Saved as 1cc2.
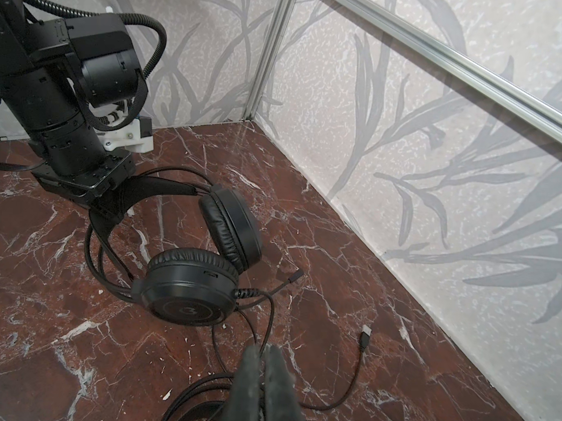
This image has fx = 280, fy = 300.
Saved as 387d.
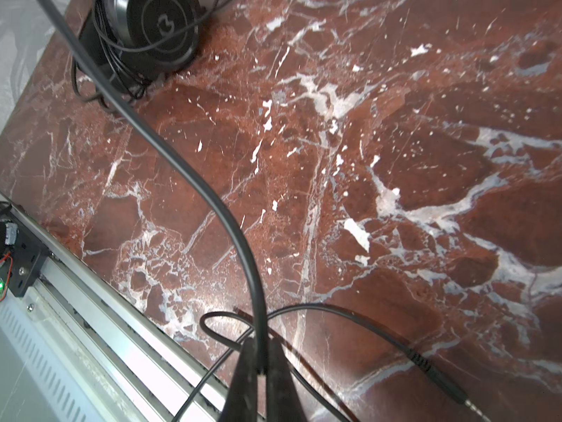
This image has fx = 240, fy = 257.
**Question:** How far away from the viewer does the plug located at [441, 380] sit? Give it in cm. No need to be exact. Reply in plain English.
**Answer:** The plug located at [441, 380] is at a depth of 16 centimeters.

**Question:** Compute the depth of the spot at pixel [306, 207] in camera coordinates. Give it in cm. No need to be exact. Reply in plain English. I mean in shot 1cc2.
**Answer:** From the lens, the spot at pixel [306, 207] is about 71 centimeters away.

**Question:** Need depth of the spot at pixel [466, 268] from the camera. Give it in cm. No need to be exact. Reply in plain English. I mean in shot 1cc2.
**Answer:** The camera sees the spot at pixel [466, 268] at a depth of 61 centimeters.

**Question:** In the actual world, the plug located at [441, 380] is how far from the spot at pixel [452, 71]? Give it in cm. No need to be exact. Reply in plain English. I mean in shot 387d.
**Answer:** Measured point to point, the plug located at [441, 380] and the spot at pixel [452, 71] are 21 centimeters apart.

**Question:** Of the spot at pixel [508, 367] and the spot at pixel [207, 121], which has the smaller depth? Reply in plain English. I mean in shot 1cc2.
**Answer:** Looking at the spot at pixel [508, 367] and the spot at pixel [207, 121], the camera sits closer to the spot at pixel [508, 367].

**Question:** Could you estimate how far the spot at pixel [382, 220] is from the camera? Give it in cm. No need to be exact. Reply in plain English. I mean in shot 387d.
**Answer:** The camera is separated from the spot at pixel [382, 220] by 19 centimeters.

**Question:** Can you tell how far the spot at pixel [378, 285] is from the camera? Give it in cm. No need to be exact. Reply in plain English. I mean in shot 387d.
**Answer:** The spot at pixel [378, 285] has a depth from the camera of 18 centimeters.

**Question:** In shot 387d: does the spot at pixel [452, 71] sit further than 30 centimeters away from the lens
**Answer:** No

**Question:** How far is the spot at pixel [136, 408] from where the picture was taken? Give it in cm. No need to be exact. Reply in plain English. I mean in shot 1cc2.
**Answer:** Relative to the camera, the spot at pixel [136, 408] sits at a depth of 33 centimeters.

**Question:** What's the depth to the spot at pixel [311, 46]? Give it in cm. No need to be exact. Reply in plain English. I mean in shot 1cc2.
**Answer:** Looking through the camera, the spot at pixel [311, 46] is about 73 centimeters away.

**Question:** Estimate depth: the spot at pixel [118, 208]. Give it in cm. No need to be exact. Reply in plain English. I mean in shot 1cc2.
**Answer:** The distance from the camera to the spot at pixel [118, 208] comes out to 36 centimeters.

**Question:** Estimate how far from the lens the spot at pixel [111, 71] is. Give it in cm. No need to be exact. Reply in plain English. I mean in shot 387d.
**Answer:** In camera coordinates, the spot at pixel [111, 71] has a depth of 30 centimeters.

